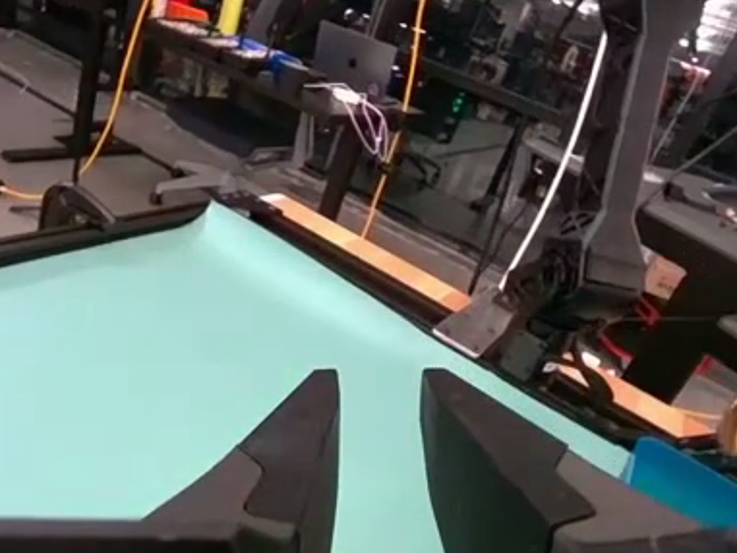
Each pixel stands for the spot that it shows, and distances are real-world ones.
Pixel (x=37, y=325) and pixel (x=275, y=31) are 2.54 metres apart.
From where the picture was taken, pixel (x=35, y=174) is about 2.56 metres away.
From where the picture was taken, pixel (x=37, y=325) is about 0.44 metres away.
As for pixel (x=275, y=31) and pixel (x=608, y=501), the farther away is pixel (x=275, y=31).
Of the two, pixel (x=213, y=161) and pixel (x=58, y=420), the one nearest the camera is pixel (x=58, y=420).
Going straight from pixel (x=608, y=501) to pixel (x=213, y=161) covers 3.43 metres.
The image puts pixel (x=269, y=91) at a depth of 2.06 metres.
The distance from pixel (x=269, y=91) to pixel (x=35, y=174) is 1.22 metres.
